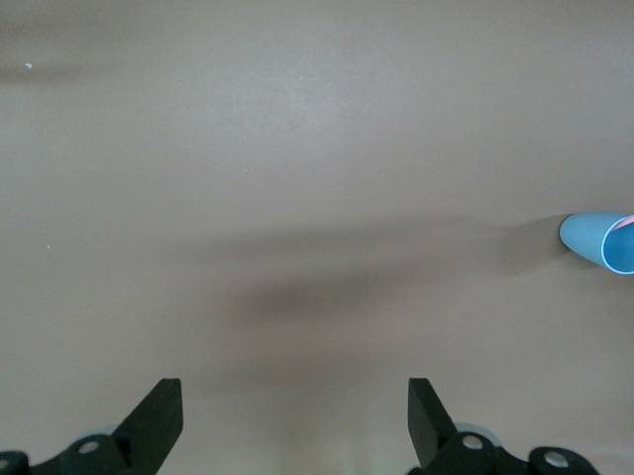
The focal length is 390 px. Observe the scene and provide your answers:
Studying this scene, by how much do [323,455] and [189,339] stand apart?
1.015 ft

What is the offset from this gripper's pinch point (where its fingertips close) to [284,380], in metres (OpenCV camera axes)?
(-0.047, 0.164, 0.459)

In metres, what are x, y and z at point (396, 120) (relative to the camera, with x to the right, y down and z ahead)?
(0.107, -0.169, 0.533)

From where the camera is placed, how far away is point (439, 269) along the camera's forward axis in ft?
1.931

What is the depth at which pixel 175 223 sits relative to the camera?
55.5 cm

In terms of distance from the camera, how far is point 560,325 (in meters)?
0.620

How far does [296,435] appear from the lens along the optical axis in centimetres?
65.0

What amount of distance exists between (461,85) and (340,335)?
16.05 inches

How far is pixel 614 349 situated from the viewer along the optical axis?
0.635 metres

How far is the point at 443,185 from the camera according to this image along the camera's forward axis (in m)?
0.558

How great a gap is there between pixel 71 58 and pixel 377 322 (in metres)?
0.565

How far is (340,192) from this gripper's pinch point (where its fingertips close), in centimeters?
41.4

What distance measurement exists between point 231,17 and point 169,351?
49.4 cm

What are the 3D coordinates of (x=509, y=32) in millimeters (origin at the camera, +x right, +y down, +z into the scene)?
(255, -282, 511)

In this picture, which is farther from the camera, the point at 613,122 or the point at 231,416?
the point at 231,416

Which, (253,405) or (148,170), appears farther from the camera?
(253,405)

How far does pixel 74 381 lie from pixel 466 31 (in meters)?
0.783

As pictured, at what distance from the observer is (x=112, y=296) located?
578 millimetres

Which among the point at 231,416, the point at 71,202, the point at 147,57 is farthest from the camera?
the point at 231,416

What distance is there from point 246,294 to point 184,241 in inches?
4.71

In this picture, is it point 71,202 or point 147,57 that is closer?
point 147,57

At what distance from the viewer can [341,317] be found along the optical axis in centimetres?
60.1

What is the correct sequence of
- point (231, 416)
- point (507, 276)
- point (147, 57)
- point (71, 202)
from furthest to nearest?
point (231, 416) > point (507, 276) > point (71, 202) > point (147, 57)

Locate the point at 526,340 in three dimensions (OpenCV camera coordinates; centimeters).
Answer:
(33.8, 16.2, 62.4)

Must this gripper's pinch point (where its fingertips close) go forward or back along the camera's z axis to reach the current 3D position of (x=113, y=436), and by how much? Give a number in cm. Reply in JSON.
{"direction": "back", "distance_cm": 5.1}

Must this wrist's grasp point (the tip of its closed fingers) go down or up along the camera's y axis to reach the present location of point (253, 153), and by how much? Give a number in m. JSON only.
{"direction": "up", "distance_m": 0.185}

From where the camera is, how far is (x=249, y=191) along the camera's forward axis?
21.61 inches
